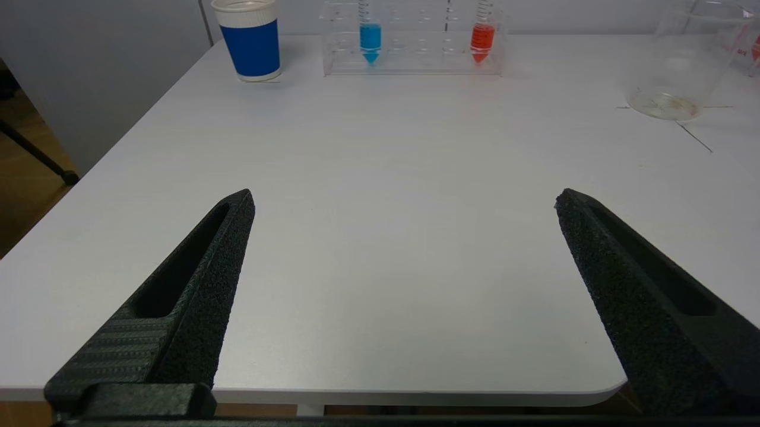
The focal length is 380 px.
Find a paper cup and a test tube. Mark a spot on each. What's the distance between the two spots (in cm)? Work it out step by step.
Paper cup: at (254, 34), depth ~ 46.9 cm
Test tube: at (484, 30), depth ~ 51.2 cm
Difference across the image ~ 29.6 cm
Depth difference = 51.2 - 46.9 = 4.3 cm
Straight-line distance = sqrt(difference across the image**2 + depth difference**2) = sqrt(29.6**2 + 4.3**2) = 29.9 cm
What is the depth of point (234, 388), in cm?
21.0
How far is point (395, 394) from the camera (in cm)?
20.7
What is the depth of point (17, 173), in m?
1.86
